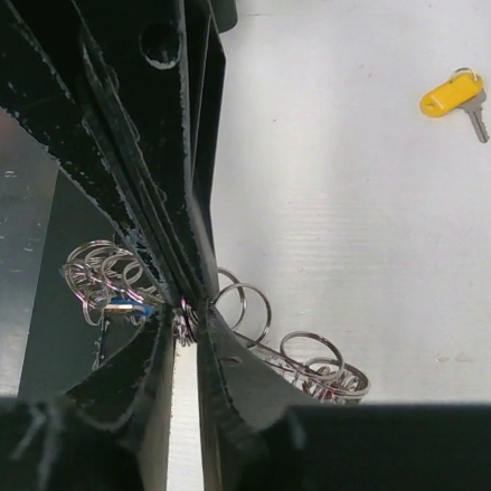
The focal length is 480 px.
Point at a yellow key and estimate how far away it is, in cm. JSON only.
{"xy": [444, 100], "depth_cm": 37.1}
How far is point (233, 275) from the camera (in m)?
0.377
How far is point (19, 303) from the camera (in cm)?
41.5
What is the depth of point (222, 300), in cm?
37.3
